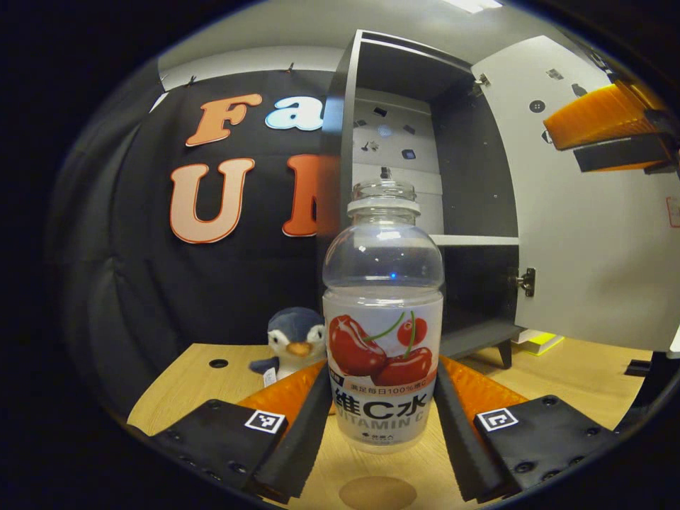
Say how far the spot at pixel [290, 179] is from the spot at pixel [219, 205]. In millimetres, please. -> Measured point to point, the spot at pixel [290, 179] and the spot at pixel [219, 205] are 253 millimeters apart.
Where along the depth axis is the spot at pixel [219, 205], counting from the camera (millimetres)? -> The distance between the lens and the spot at pixel [219, 205] is 658 millimeters.
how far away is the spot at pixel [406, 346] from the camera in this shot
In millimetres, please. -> The depth of the spot at pixel [406, 346] is 87 millimeters.
